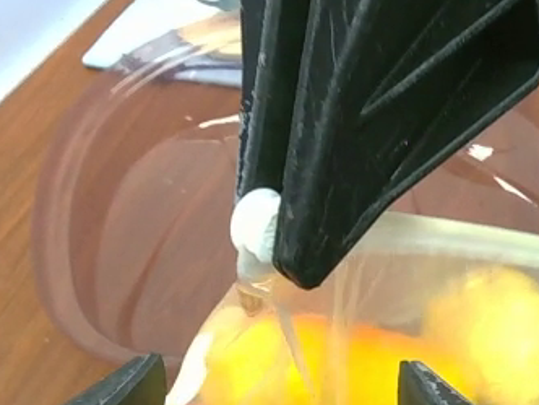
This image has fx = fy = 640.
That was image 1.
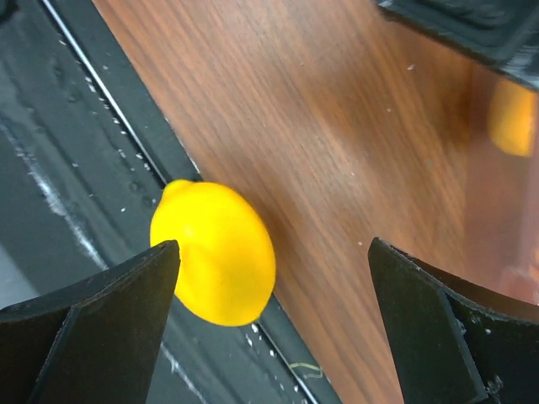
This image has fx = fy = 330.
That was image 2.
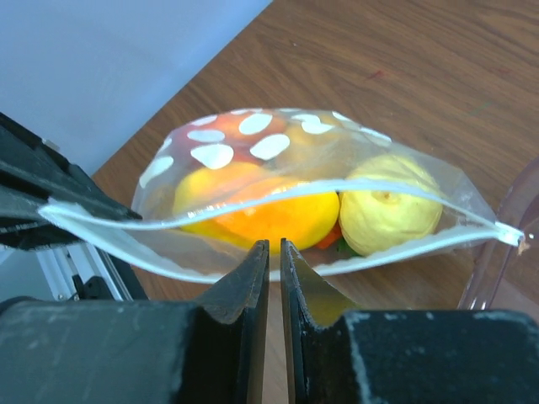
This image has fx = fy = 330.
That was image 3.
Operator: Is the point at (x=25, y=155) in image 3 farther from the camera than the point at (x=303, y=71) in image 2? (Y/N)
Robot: N.
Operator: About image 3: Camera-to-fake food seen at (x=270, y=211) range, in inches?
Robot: Approximately 8.4 in.
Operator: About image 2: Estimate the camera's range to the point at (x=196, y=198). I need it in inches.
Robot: Approximately 7.1 in.
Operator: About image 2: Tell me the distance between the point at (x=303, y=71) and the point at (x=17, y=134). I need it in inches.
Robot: Approximately 7.3 in.
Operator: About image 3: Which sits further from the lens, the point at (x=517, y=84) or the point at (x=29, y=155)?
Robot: The point at (x=517, y=84).
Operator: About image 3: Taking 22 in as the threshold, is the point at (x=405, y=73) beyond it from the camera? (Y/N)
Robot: N.
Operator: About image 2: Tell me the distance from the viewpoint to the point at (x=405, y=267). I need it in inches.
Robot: Approximately 4.3 in.
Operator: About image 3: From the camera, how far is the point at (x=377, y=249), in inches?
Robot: Approximately 8.8 in.
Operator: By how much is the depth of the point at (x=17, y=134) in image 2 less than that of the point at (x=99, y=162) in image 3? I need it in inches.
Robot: 14.1 in.
